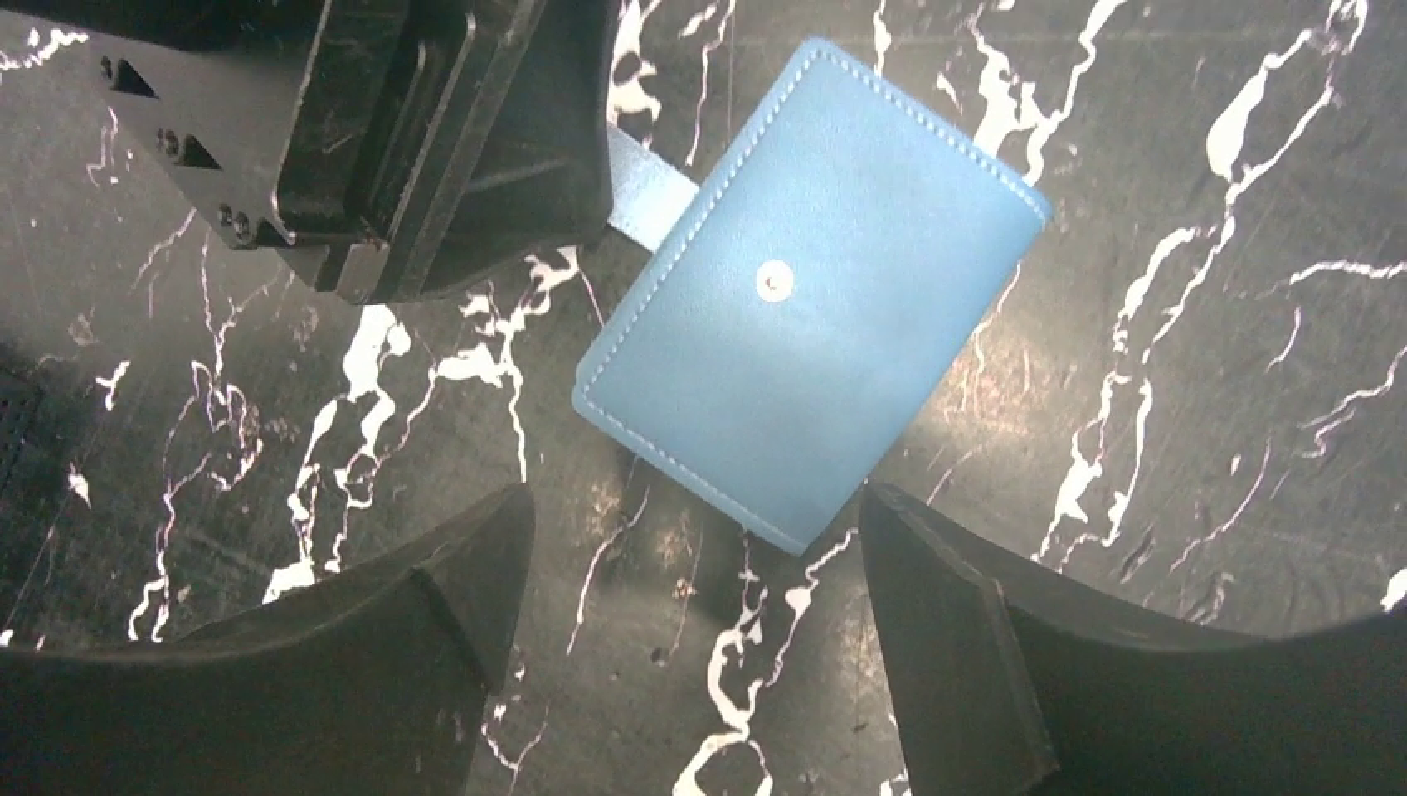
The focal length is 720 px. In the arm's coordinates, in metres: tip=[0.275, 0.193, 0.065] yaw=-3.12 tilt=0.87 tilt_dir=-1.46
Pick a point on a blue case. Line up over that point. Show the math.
Blue case: pixel (778, 344)
Spot straight below the gripper: (706, 485)
Gap right in the image ≈ 0.018 m
Gap up in the image ≈ 0.033 m
Image right, in the arm's axes = (cos(yaw), sin(yaw)) = (cos(-3.12), sin(-3.12)) = (-1.000, -0.022)
Image up, in the arm's axes = (-sin(yaw), cos(yaw)) = (0.022, -1.000)
Move = gap right * image right + gap up * image up = 0.018 * (-1.000, -0.022) + 0.033 * (0.022, -1.000) = (-0.017, -0.033) m
New position = tip + move = (0.275, 0.193) + (-0.017, -0.033) = (0.258, 0.160) m
Length of the move = sqrt((-0.017)^2 + (-0.033)^2) = 0.037 m
Lined up before moving (within 0.02 m)? 0.037 >= 0.02, so no
